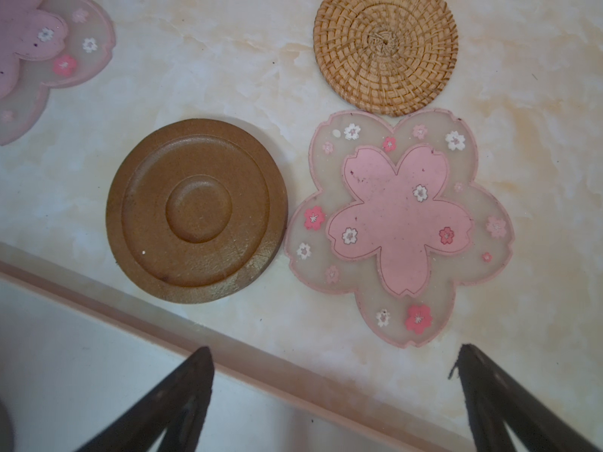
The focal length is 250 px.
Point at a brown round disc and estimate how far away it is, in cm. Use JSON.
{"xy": [198, 212], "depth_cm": 16.4}
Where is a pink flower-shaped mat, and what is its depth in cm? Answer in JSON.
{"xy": [399, 222], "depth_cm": 17.4}
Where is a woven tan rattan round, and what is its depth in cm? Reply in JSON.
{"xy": [385, 55], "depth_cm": 18.8}
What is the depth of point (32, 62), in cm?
17.6
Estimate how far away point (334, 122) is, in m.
0.183
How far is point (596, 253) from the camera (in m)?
0.179
